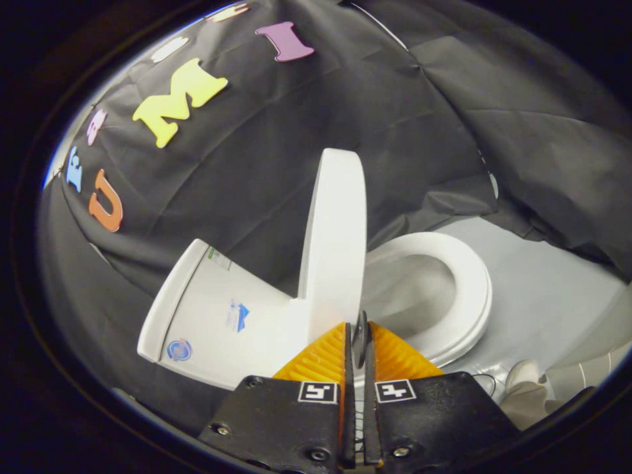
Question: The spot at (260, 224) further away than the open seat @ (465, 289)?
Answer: Yes.

